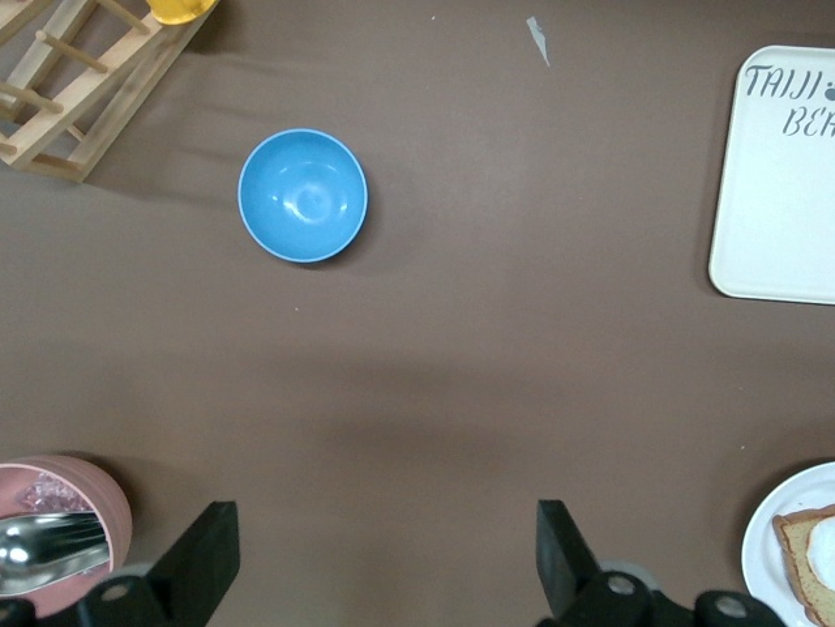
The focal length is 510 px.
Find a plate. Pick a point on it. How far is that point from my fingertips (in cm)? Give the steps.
Where the fingertips would meet: pixel (390, 510), depth: about 16.4 cm
Plate: pixel (773, 251), depth: about 56.0 cm
Forward = object depth - fingertip depth = 56.0 - 16.4 = 39.6 cm
Right of the fingertips: about 40.3 cm
Down from the fingertips: about -13.8 cm
Straight-line distance = sqrt(forward^2 + right^2 + down^2) = sqrt(39.6^2 + 40.3^2 + (-13.8)^2) = 58.2 cm
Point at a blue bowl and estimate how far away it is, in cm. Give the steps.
Location: (303, 190)
Opposite edges: (302, 128), (302, 261)
Span in pixels = 261 - 128 = 133 px
True span: about 13.6 cm
Distance = focal length * true span / span in pixels = 510 * 13.6 / 133 = 52.2 cm
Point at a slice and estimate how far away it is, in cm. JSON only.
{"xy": [792, 528], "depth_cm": 57.3}
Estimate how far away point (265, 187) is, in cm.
53.9
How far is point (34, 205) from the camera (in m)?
0.58
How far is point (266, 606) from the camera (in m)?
0.64
